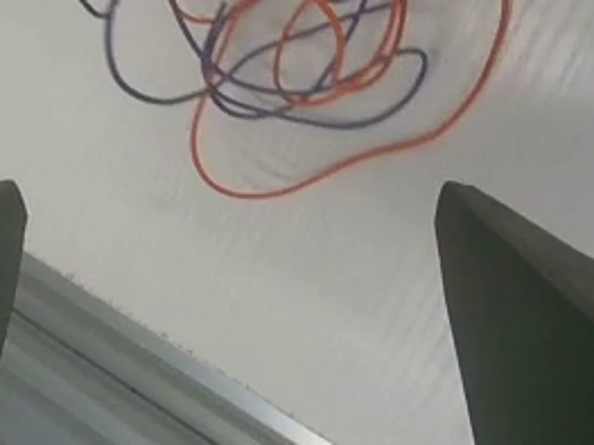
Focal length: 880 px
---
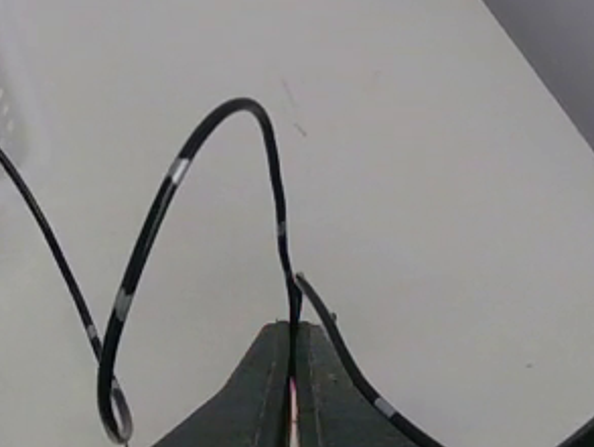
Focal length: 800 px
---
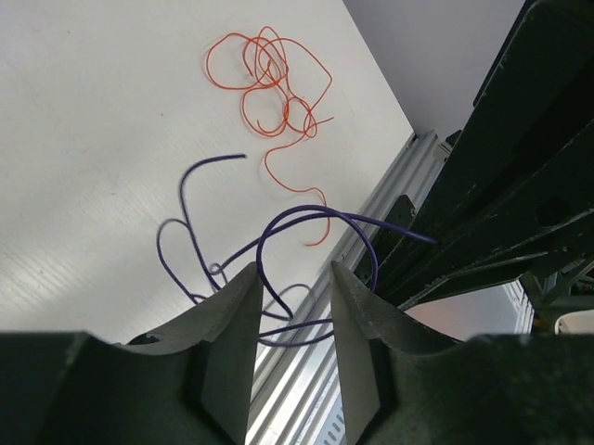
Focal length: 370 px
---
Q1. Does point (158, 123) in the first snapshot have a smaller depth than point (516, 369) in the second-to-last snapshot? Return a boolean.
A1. true

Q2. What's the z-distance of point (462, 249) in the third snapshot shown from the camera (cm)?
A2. 12.3cm

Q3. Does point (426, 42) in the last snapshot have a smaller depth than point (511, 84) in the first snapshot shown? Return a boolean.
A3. false

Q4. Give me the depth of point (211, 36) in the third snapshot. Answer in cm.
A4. 42.9cm

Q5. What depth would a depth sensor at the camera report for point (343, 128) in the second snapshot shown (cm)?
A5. 63.4cm

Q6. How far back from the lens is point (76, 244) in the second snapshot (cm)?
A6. 48.5cm

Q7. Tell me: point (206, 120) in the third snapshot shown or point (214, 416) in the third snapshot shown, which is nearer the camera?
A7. point (214, 416) in the third snapshot shown

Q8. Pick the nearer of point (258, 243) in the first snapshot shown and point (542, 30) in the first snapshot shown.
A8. point (542, 30) in the first snapshot shown

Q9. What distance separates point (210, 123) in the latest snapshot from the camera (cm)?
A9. 40.8cm

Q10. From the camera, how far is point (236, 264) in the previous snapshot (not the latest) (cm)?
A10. 52.2cm

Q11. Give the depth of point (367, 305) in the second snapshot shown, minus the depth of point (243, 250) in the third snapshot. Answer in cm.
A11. 14.3cm

